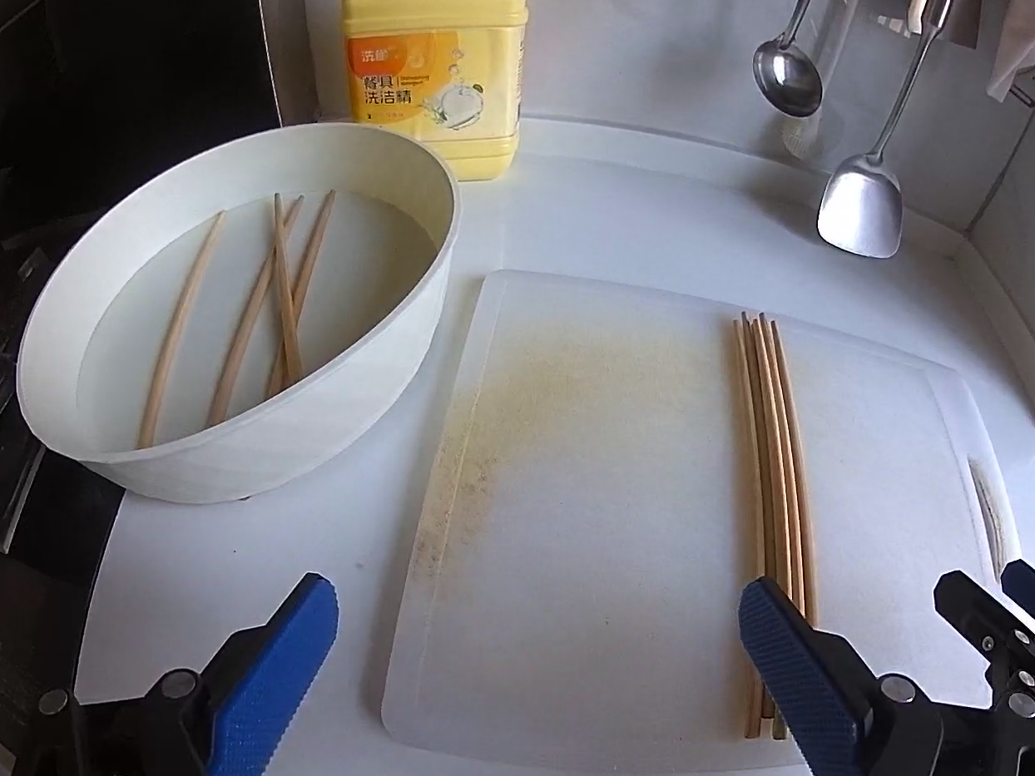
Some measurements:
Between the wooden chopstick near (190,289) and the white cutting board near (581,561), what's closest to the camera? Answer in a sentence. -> The wooden chopstick near (190,289) and the white cutting board near (581,561) differ in depth, and the closer of them is the white cutting board.
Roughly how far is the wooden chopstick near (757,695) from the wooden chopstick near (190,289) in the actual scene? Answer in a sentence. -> Measured in 3D, the distance from the wooden chopstick near (757,695) to the wooden chopstick near (190,289) is 0.403 metres.
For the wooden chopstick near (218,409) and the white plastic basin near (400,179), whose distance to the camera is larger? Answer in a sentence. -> Of the wooden chopstick near (218,409) and the white plastic basin near (400,179), the one farther from the camera is the white plastic basin.
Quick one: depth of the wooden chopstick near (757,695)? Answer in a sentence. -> The wooden chopstick near (757,695) is at a depth of 0.188 metres.
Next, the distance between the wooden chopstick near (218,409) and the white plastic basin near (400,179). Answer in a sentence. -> The wooden chopstick near (218,409) and the white plastic basin near (400,179) sit about 0.197 metres from each other.
